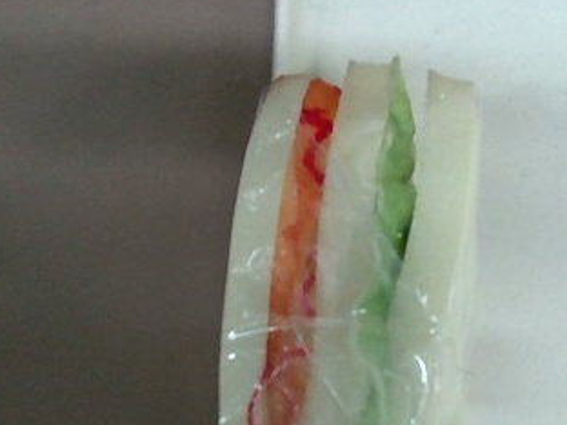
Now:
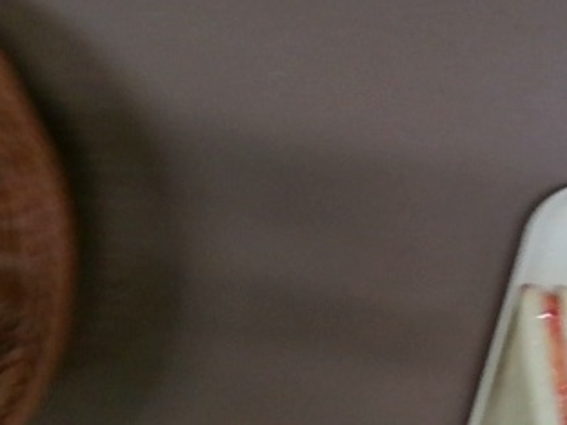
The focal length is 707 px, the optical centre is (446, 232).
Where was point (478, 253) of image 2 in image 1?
[219, 21]
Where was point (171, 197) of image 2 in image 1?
out of view
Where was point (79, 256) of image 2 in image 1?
out of view
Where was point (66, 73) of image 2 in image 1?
out of view
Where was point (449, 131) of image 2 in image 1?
out of view
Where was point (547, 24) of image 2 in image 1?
out of view
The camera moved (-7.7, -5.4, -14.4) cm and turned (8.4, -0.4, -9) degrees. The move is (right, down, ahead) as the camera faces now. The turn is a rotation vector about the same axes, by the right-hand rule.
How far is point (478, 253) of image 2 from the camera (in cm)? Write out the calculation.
In image 1: (219, 21)
Lens distortion: small
Without the rotation = (219, 21) rotated by (-8.4, 0.4, 9) degrees = (259, 99)
Parallax in x = 259 − 478 = -219 px
Pixels from centre = 259 − 446 = -187 px
Depth = (focal length × move right − pixels from centre × move ahead) / parallax = (707 × (-7.7) − (-187) × (-14.4)) / (-219) = (-5443.9 − 2692.8) / (-219) = -8136.7 / (-219) = 37.2 cm
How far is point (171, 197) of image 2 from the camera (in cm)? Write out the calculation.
In image 1: out of view, so can't triangulate
Depth ≈ 37.4 cm
